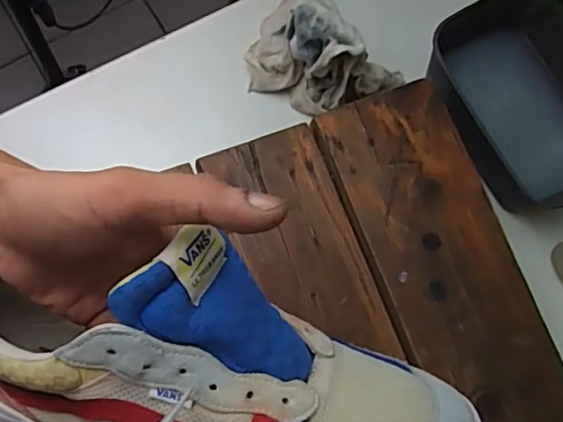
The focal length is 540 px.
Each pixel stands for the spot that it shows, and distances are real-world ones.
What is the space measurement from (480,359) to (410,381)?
0.14m

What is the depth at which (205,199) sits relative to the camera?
0.678 feet

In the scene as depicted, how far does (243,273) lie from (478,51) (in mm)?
328

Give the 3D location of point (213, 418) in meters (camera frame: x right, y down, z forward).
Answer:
(-0.032, 0.097, 0.239)

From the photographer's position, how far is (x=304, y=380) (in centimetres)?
26.1

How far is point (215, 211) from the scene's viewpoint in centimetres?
20.6

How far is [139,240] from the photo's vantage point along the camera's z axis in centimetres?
22.5

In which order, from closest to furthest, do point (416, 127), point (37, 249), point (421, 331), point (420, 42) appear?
point (37, 249)
point (421, 331)
point (416, 127)
point (420, 42)

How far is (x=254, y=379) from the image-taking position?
24.6 centimetres

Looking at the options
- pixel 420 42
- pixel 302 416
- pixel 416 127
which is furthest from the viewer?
pixel 420 42

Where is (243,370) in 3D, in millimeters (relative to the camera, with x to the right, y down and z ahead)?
(-18, 75, 246)

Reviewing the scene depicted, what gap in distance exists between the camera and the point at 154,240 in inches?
9.08

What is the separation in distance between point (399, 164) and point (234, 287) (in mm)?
222

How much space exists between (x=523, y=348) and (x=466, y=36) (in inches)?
9.79

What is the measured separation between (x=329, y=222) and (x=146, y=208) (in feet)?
0.72

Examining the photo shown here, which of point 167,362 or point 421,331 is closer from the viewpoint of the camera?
point 167,362

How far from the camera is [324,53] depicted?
42.2cm

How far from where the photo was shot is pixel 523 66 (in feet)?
1.60

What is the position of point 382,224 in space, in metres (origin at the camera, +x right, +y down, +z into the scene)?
(0.072, 0.013, 0.413)

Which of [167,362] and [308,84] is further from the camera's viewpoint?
[308,84]

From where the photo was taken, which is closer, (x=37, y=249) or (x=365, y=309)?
(x=37, y=249)

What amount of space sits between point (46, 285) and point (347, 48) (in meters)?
0.27

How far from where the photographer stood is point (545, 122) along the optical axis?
0.49 m
